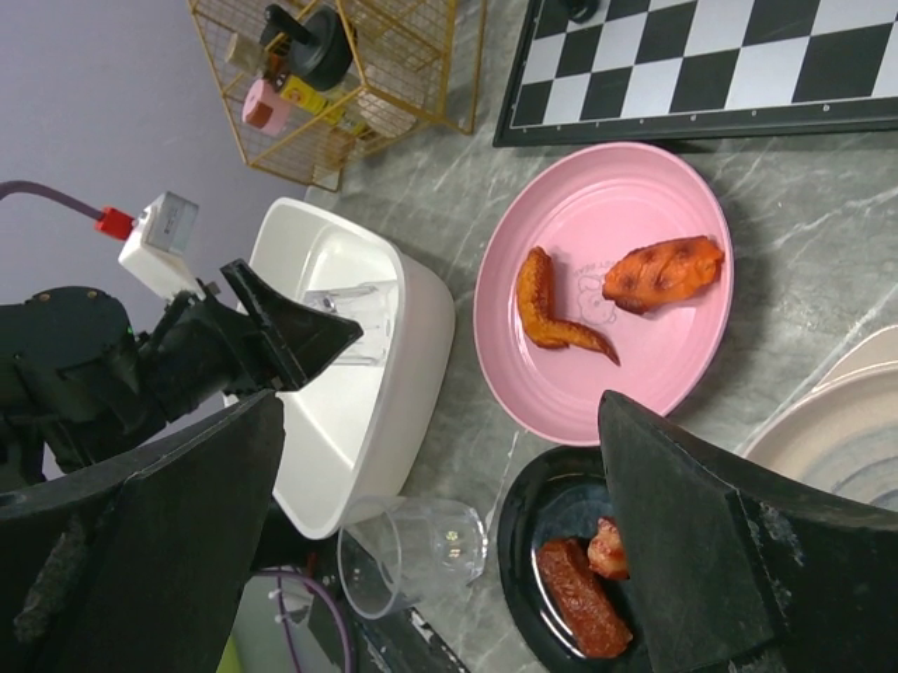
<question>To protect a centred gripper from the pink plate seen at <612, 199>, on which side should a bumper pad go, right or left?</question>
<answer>right</answer>
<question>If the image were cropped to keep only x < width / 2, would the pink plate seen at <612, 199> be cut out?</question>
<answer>yes</answer>
